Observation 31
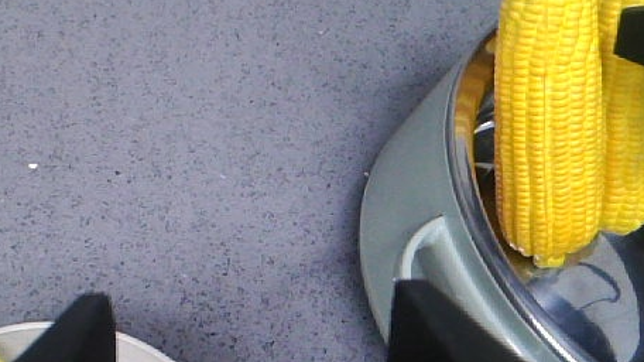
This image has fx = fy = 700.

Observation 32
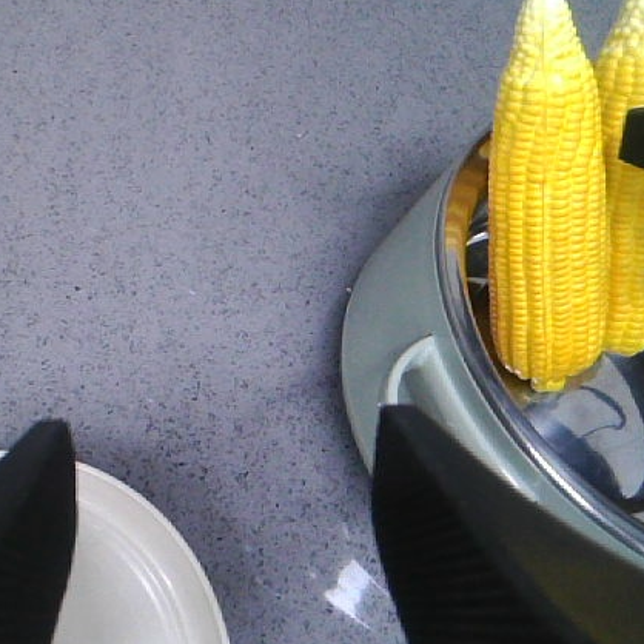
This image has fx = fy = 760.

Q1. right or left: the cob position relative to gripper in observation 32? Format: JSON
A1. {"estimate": "right"}

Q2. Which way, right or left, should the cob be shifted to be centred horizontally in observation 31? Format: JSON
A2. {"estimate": "left"}

